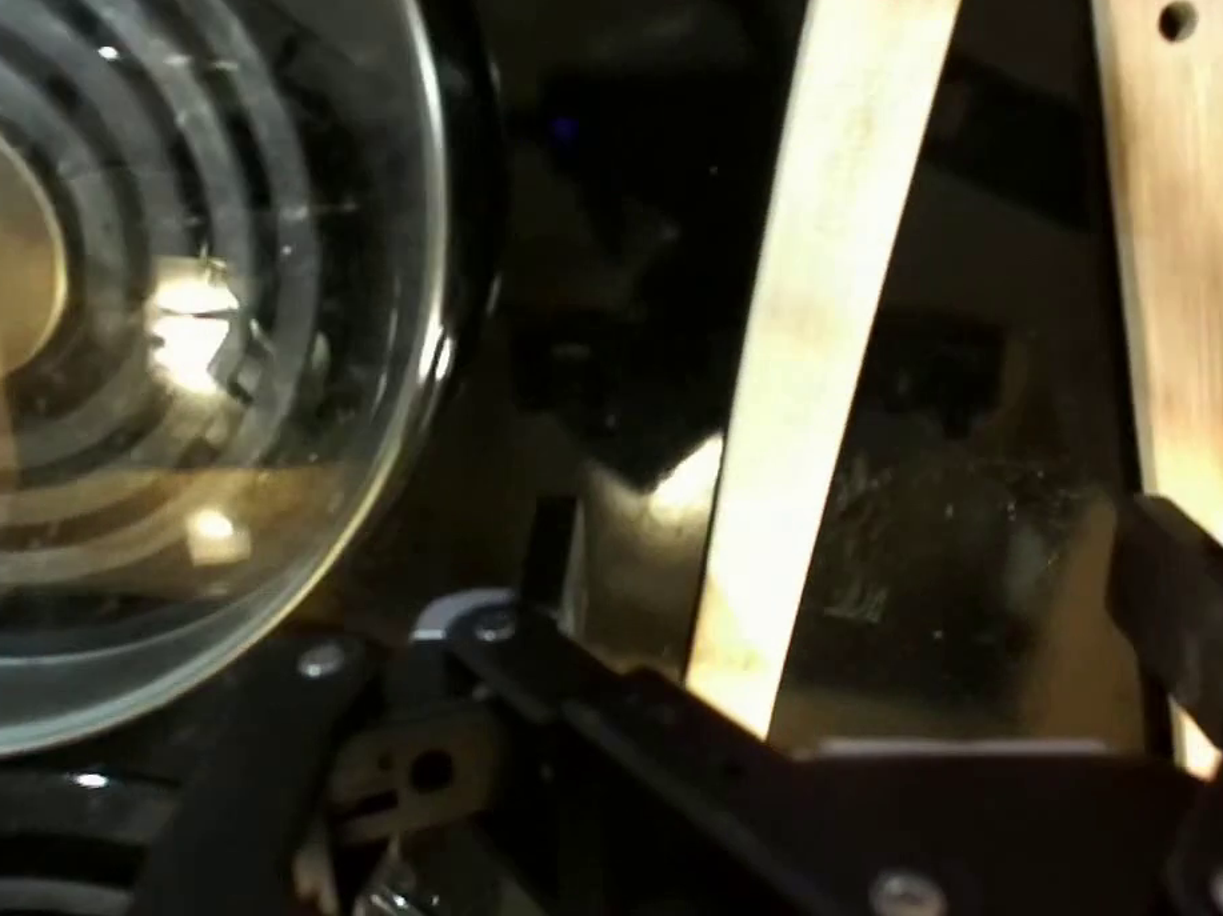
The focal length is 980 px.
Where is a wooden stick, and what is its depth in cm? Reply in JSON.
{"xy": [880, 18], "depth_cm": 17.5}
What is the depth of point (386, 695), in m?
0.111
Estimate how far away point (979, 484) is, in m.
0.205
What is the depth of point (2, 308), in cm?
18.1
